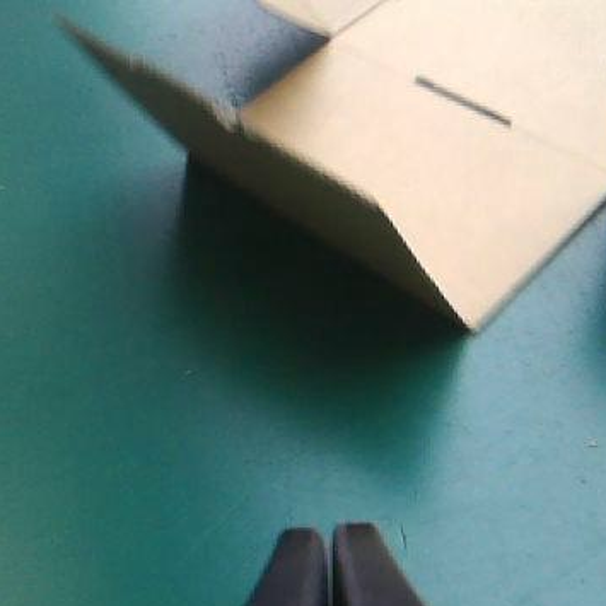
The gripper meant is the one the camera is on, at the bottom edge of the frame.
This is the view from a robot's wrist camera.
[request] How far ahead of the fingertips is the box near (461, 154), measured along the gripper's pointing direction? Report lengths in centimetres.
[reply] 29.8
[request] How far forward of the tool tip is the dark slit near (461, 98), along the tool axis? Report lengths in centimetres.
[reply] 33.2
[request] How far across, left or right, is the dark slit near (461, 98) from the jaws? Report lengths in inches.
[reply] right: 2.8
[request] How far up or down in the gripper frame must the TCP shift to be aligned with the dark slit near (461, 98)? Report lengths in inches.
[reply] up: 1.9
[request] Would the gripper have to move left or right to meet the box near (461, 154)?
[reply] right
